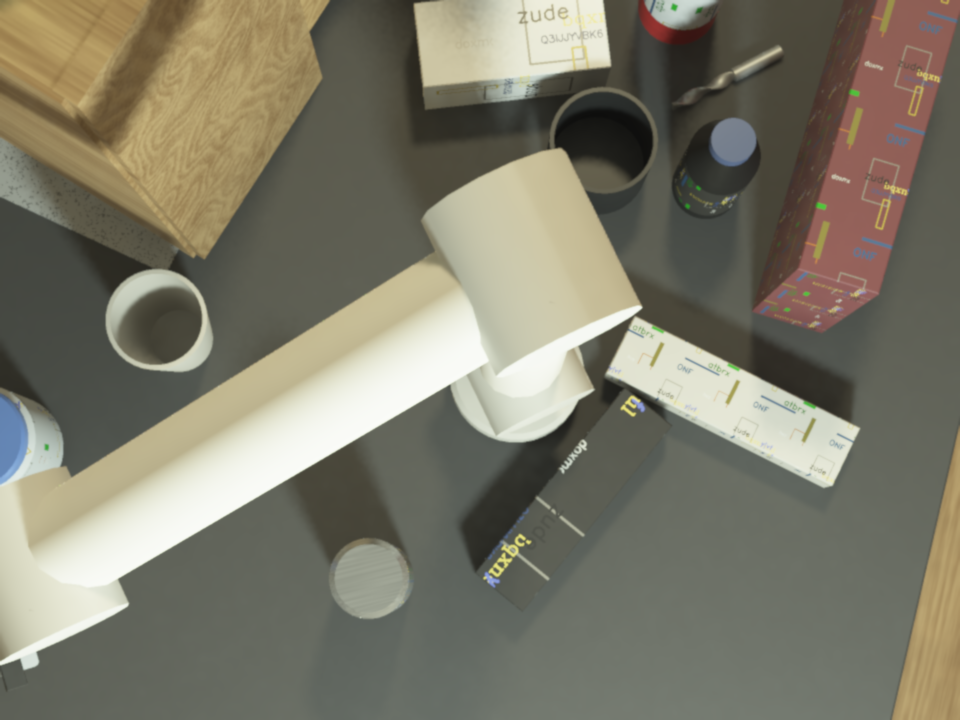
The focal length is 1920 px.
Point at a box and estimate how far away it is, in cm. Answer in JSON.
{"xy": [731, 402], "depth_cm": 138.1}
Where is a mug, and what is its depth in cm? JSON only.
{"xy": [606, 144], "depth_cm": 143.3}
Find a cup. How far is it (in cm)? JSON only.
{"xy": [159, 322], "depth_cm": 141.5}
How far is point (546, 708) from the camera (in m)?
1.390
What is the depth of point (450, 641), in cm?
139.5
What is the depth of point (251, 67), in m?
1.228
